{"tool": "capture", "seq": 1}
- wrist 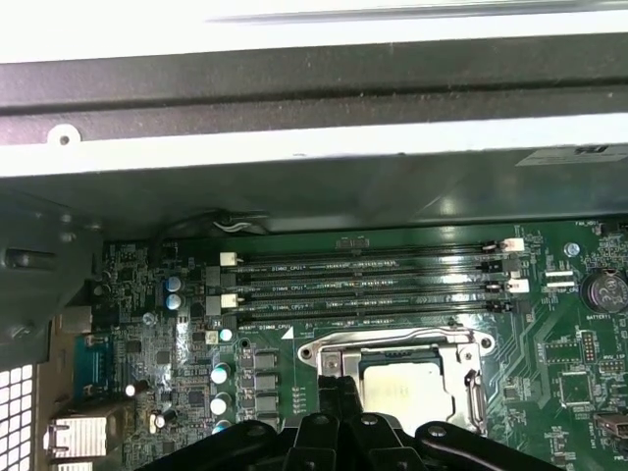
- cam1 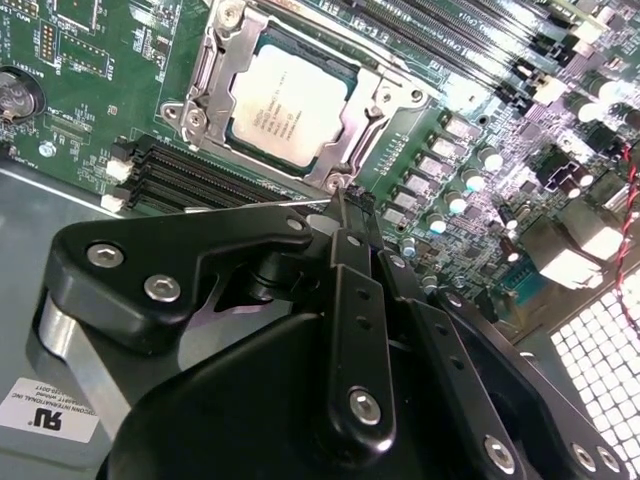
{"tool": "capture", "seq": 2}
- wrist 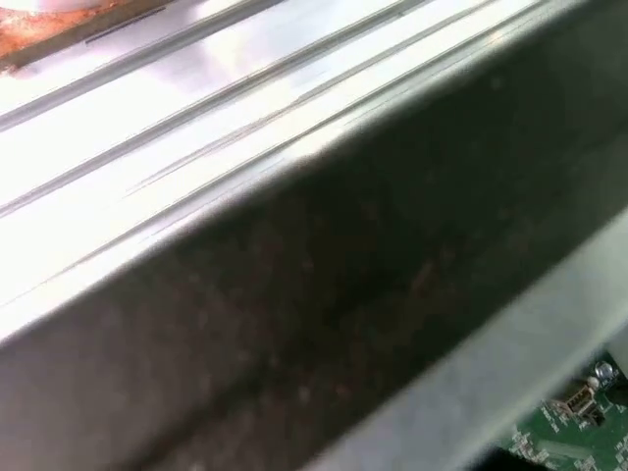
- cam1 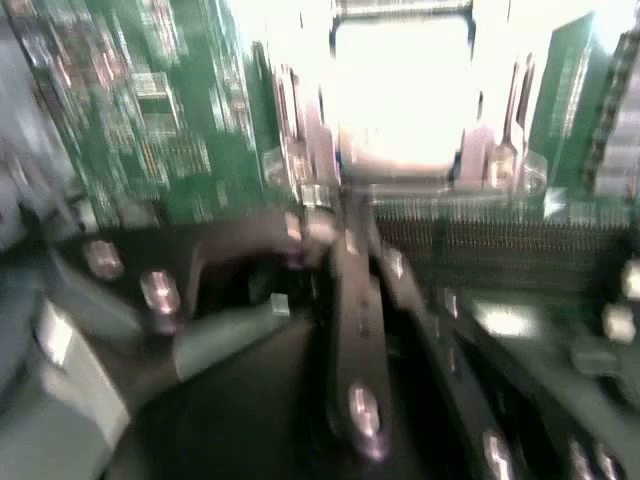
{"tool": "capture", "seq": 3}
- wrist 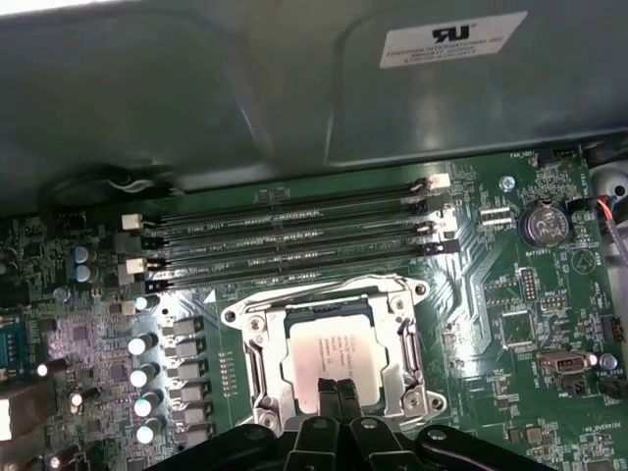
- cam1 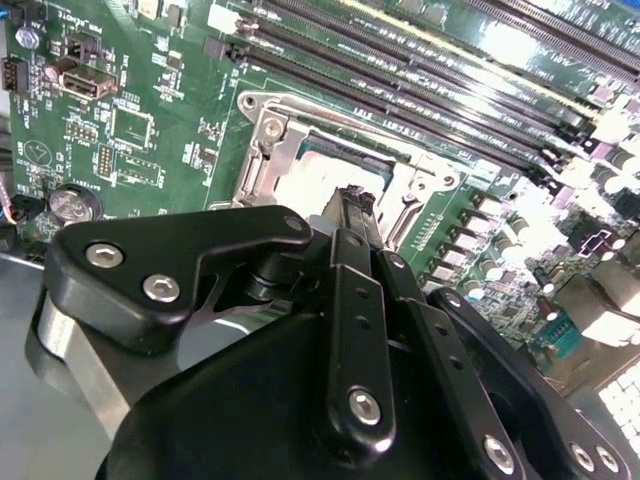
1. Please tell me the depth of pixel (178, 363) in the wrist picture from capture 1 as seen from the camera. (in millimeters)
~201 millimeters
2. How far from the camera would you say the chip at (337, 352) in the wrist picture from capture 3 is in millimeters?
~182 millimeters
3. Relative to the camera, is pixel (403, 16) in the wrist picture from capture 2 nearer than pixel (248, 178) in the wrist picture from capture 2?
nope
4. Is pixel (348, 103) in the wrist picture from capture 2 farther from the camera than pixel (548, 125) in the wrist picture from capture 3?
yep
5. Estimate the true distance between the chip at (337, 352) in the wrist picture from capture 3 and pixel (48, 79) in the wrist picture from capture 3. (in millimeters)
~148 millimeters
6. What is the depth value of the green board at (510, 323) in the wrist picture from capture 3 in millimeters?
~192 millimeters
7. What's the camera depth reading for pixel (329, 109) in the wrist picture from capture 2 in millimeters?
~206 millimeters
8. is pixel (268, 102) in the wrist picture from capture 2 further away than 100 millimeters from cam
yep
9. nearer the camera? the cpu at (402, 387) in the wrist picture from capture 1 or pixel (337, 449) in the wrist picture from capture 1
pixel (337, 449) in the wrist picture from capture 1
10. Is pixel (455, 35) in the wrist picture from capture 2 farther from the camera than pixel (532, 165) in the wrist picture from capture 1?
yep
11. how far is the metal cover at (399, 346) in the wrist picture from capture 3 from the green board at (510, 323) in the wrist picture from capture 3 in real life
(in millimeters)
~58 millimeters
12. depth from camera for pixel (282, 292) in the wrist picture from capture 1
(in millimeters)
~204 millimeters
